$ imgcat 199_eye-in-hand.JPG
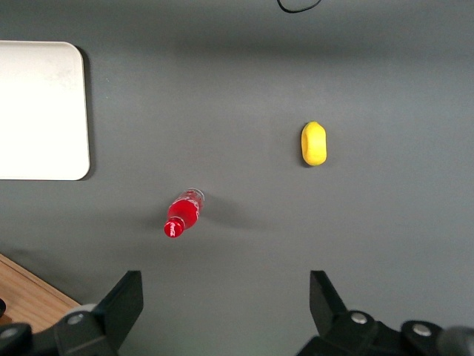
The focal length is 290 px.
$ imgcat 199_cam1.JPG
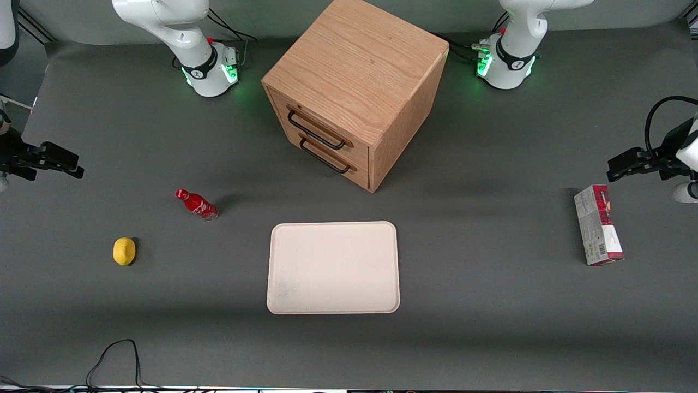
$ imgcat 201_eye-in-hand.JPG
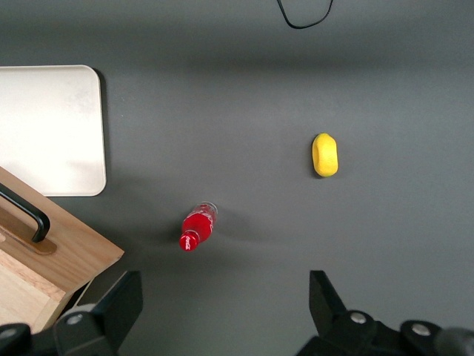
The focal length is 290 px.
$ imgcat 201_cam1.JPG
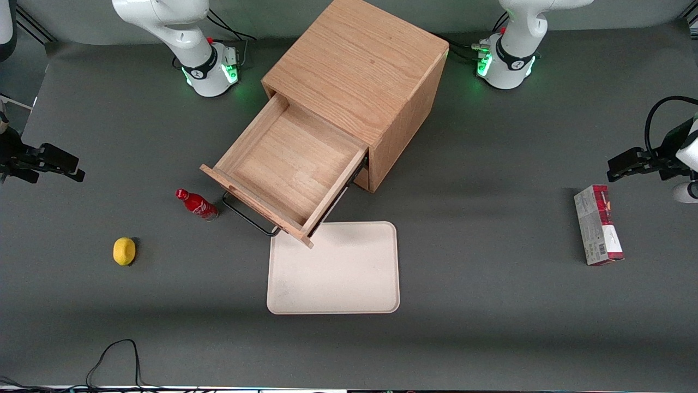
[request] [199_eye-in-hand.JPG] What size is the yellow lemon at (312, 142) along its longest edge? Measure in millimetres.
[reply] 86 millimetres
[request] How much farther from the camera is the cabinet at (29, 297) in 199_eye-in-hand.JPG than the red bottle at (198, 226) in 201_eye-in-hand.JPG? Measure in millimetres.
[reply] 106 millimetres
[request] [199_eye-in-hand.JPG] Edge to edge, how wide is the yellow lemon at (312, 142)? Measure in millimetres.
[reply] 49 millimetres
